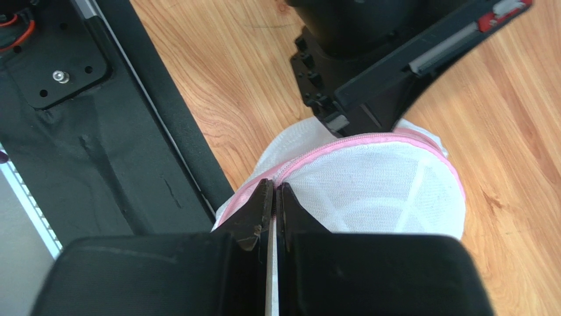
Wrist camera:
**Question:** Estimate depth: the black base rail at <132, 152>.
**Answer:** The black base rail at <132, 152> sits about 9.4 inches away.

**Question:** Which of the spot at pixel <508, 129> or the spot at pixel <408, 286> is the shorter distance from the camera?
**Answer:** Closer: the spot at pixel <408, 286>

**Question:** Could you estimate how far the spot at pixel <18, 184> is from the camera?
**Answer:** The camera is 9.1 inches from the spot at pixel <18, 184>.

